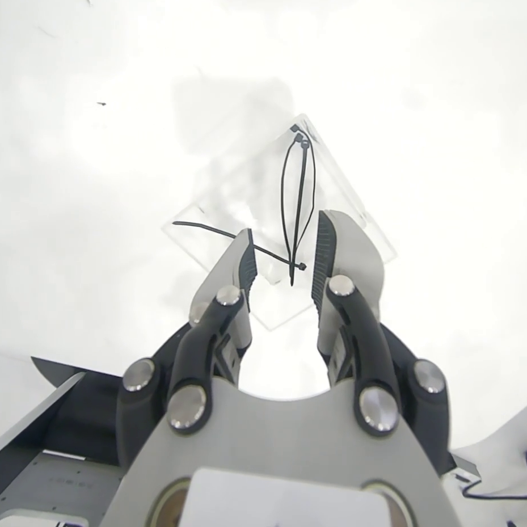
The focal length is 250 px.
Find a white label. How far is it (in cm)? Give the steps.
Pixel: (228, 508)
Endpoints: (184, 507), (387, 507)
Size in pixels = 387 - 184 = 203 px
Physical size ~ 3.4 cm
Depth = focal length * physical size / size in pixels = 250 * 3.4 / 203 = 4.2 cm
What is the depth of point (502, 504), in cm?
174.9
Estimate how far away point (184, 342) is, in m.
0.074
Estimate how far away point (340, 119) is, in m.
0.149
